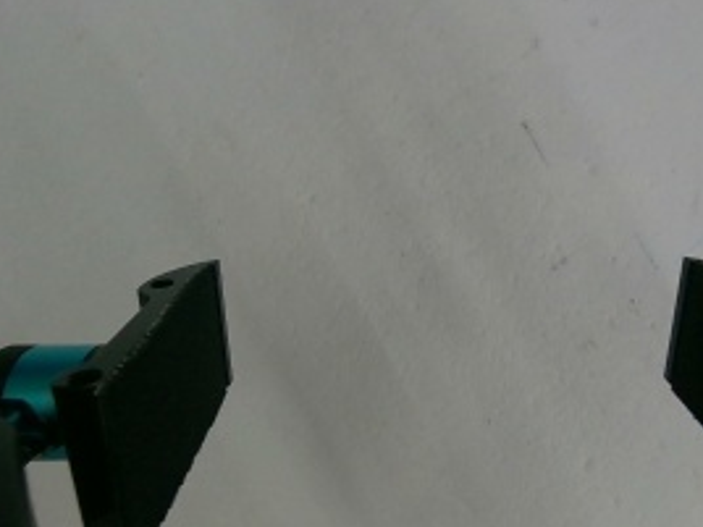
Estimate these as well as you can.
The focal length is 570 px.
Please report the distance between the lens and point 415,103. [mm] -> 176 millimetres
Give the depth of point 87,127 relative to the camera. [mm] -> 167 millimetres
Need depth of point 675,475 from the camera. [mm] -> 181 millimetres
